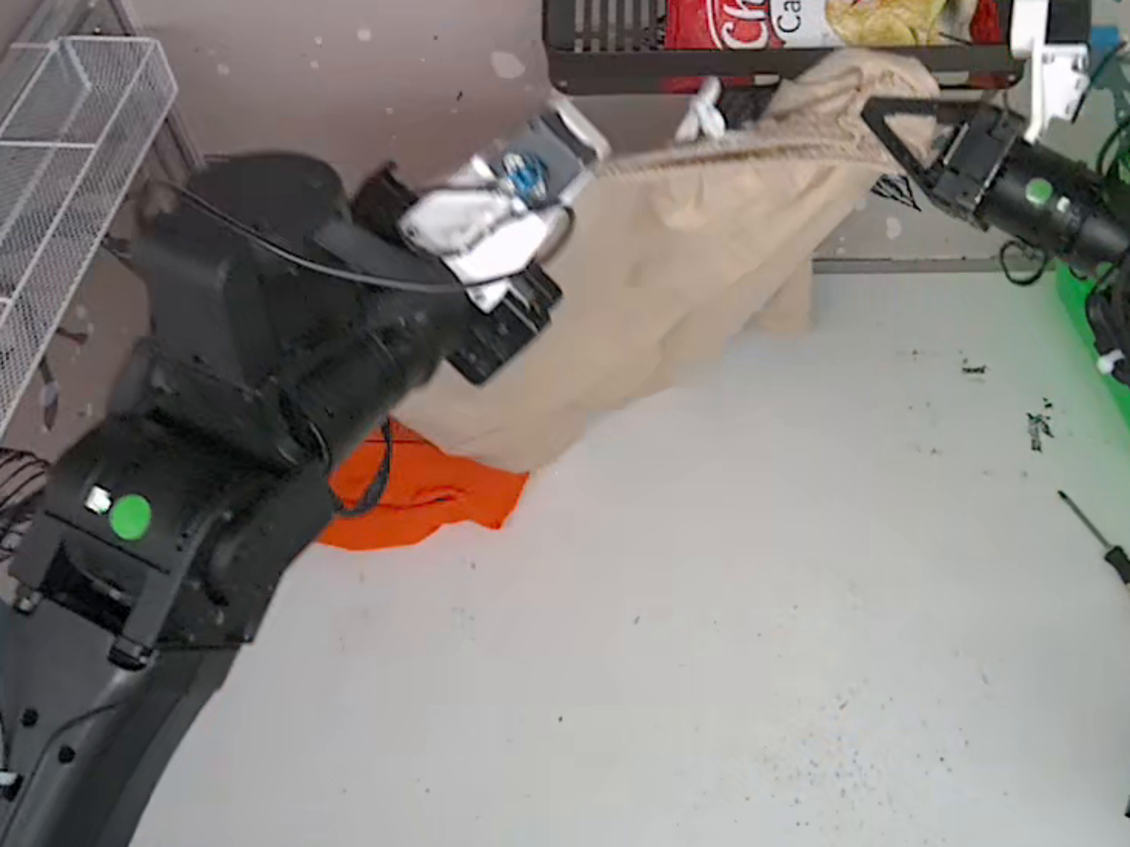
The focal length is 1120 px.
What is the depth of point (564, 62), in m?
0.93
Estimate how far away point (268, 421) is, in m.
0.41
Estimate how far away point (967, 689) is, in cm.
91.5
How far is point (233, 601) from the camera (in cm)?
39.3
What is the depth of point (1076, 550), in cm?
100.0
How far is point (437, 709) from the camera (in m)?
0.91
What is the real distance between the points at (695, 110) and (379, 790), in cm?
58.5
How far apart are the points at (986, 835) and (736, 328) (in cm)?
45.5
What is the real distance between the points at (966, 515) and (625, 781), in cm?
39.2
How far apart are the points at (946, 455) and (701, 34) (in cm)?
46.0
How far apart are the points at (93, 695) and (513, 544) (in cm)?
63.9
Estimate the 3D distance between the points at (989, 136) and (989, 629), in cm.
49.7
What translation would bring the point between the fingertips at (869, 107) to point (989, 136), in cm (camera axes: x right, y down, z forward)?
6.0, 3.3, -7.1
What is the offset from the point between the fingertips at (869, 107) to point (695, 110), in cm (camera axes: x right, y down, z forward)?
-11.2, 1.7, -6.6
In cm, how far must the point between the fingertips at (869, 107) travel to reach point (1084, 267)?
17.2
